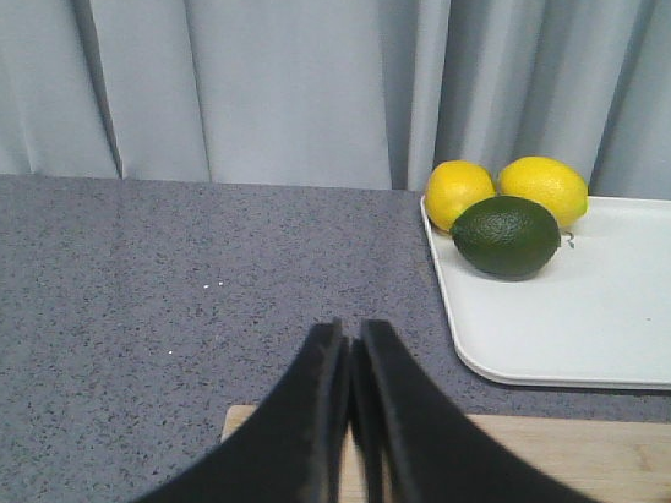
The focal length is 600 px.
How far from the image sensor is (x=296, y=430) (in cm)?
8.0

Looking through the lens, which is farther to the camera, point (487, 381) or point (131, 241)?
point (131, 241)

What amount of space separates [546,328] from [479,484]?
16.16 inches

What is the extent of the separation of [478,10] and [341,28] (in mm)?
137

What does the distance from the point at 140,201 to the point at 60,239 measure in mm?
86

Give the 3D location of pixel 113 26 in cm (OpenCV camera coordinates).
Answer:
(-19.2, -19.5, 51.8)

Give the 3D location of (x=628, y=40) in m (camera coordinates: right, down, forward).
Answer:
(0.291, -0.209, 0.584)

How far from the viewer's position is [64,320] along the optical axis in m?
0.436

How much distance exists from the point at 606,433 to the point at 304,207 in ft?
1.116

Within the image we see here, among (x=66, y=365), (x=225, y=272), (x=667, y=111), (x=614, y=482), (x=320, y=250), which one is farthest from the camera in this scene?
(x=667, y=111)

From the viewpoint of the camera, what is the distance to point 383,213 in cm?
59.3

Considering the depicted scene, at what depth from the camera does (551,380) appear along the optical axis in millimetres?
391

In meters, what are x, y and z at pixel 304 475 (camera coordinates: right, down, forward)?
(-0.003, 0.025, 0.068)

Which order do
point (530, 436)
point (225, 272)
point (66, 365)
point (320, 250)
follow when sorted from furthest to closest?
point (320, 250) > point (225, 272) > point (66, 365) > point (530, 436)

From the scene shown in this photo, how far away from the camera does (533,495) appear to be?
6.4 centimetres

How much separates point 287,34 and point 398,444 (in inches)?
20.45

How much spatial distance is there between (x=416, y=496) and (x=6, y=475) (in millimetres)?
335

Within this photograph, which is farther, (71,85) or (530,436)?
(71,85)

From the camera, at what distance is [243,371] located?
40.2cm

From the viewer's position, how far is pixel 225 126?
1.942 ft

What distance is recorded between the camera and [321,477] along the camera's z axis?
70 millimetres

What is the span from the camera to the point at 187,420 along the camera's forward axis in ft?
1.202

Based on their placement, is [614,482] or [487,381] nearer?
[614,482]
